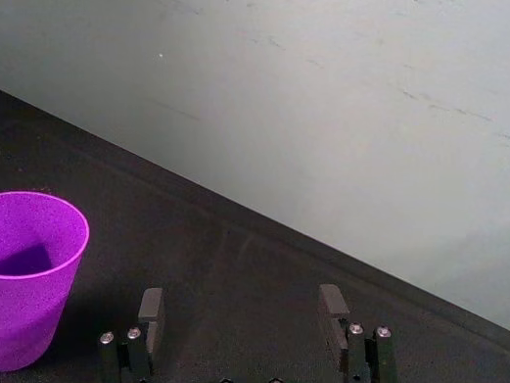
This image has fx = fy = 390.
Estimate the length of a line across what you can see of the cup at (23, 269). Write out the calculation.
Actual size ≈ 9.8 cm
Edges: (8, 192), (41, 356)
Size in the image = √((41 − 8)² + (356 − 192)²) = 167 px
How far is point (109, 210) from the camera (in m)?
0.358
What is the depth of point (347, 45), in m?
0.606
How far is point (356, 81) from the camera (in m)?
0.621
